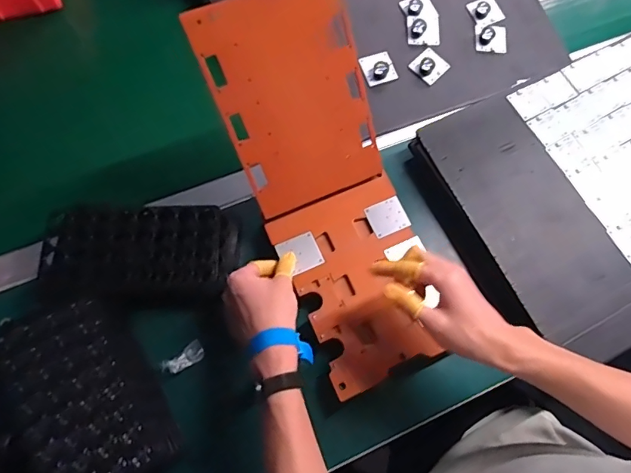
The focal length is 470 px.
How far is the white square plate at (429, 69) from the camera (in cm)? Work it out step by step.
Edge pixels: (417, 56), (441, 77)
Physical size ≈ 4.8 cm
Size in pixels = √((441 - 417)² + (77 - 56)²) = 32 px
Distance = focal length × physical size / size in pixels = 470 × 4.8 / 32 = 70.5 cm
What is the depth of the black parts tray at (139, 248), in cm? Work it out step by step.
Edge pixels: (41, 253), (239, 256)
Physical size ≈ 23.8 cm
Size in pixels = √((239 - 41)² + (256 - 253)²) = 198 px
Distance = focal length × physical size / size in pixels = 470 × 23.8 / 198 = 56.5 cm
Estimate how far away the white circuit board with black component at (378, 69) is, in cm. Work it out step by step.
Edge pixels: (363, 74), (393, 64)
Physical size ≈ 4.7 cm
Size in pixels = √((393 - 363)² + (74 - 64)²) = 32 px
Distance = focal length × physical size / size in pixels = 470 × 4.7 / 32 = 69.0 cm
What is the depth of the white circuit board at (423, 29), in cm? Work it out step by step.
Edge pixels: (407, 30), (439, 30)
Physical size ≈ 5.0 cm
Size in pixels = 439 - 407 = 32 px
Distance = focal length × physical size / size in pixels = 470 × 5.0 / 32 = 73.4 cm
